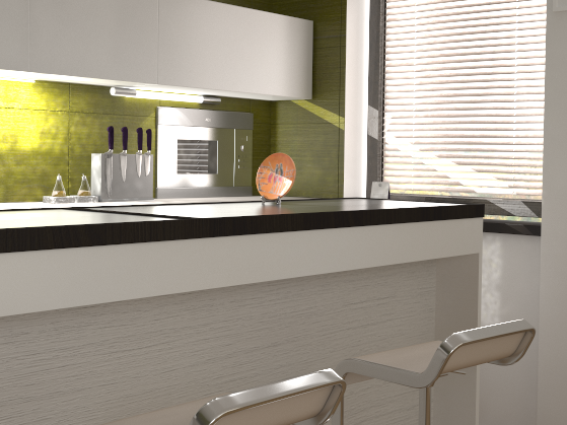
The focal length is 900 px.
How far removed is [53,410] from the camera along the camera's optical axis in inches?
95.5

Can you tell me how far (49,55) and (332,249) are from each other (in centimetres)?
164

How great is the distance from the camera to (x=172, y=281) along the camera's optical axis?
242cm

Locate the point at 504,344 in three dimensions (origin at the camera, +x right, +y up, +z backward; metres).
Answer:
(0.62, -0.37, -2.50)

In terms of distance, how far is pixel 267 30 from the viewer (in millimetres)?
4694

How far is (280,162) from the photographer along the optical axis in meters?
3.39

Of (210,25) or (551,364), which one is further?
(210,25)

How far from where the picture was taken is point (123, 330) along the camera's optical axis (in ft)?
8.43

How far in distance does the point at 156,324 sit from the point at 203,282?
9.8 inches

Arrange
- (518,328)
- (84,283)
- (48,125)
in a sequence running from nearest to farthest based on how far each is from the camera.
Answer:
(84,283)
(518,328)
(48,125)

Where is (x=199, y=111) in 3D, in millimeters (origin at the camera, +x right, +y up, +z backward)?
(-441, 537, -4813)

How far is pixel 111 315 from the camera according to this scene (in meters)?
2.54

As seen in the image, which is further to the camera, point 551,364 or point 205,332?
point 551,364

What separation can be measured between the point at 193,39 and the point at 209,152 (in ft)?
2.43

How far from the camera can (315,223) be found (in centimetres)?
281

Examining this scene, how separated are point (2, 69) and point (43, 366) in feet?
5.45

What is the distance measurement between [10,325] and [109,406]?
39 centimetres

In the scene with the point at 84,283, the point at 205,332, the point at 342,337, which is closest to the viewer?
the point at 84,283

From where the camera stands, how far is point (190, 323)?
2742 millimetres

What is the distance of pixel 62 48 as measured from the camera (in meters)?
3.85

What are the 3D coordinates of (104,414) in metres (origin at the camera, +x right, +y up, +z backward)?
(-0.48, -0.55, -2.54)

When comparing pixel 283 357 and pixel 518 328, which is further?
pixel 283 357

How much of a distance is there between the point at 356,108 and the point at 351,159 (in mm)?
286
